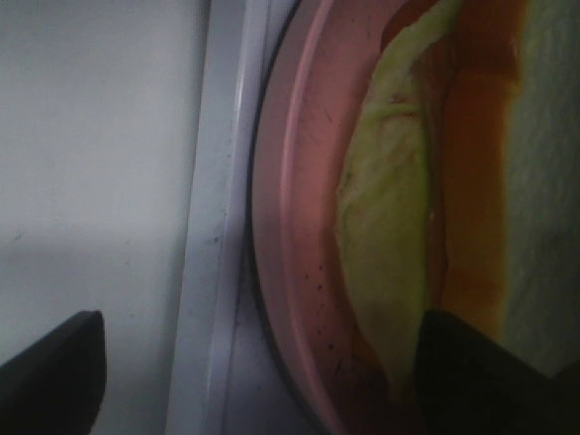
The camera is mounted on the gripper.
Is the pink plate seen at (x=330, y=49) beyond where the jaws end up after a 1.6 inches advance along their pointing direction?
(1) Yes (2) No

1

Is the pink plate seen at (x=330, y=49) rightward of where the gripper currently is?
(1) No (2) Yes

2

